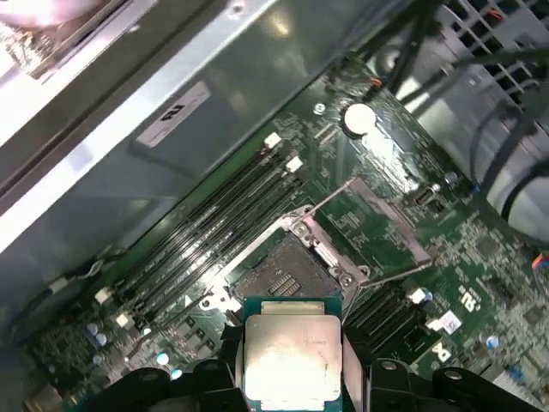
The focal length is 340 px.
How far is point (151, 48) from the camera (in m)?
0.082
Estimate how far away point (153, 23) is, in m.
0.081
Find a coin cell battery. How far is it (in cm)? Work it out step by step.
Location: (360, 116)
Edges: (343, 131), (370, 107)
Size in the image = √((370 - 343)² + (131 - 107)²) = 36 px
Real size ≈ 2.3 cm
Distance = focal length · real size / size in the image = 340 · 2.3 / 36 = 21.7 cm
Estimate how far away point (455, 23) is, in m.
0.229
